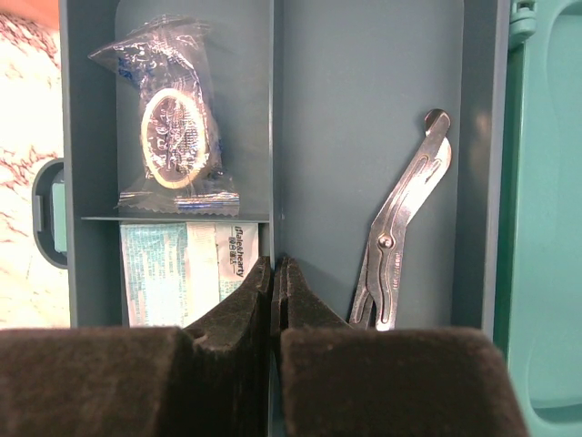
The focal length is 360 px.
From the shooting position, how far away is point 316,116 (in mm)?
148

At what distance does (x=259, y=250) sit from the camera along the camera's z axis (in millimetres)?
148

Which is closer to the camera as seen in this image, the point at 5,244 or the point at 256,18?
the point at 256,18

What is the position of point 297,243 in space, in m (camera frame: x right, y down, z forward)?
(0.002, 0.010, 0.153)

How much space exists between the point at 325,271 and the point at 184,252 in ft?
0.196

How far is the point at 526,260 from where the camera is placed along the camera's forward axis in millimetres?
147

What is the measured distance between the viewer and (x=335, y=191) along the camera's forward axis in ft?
0.495

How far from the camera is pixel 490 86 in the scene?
0.127 metres

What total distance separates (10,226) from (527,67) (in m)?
0.348

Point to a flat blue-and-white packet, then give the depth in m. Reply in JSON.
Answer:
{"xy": [173, 273], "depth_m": 0.149}

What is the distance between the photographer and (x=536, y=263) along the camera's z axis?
0.484 ft

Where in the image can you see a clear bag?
(173, 137)

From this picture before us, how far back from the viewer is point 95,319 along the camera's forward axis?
5.78 inches

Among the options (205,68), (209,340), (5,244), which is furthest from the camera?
(5,244)

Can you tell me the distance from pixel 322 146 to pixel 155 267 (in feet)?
0.282

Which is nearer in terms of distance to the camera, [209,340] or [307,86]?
[209,340]

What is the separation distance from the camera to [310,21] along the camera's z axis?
145 mm

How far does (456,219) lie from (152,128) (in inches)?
5.02

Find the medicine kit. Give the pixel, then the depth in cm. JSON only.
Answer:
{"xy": [473, 137], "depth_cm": 13.7}

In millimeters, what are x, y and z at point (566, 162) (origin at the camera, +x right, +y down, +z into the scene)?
(112, -24, 146)
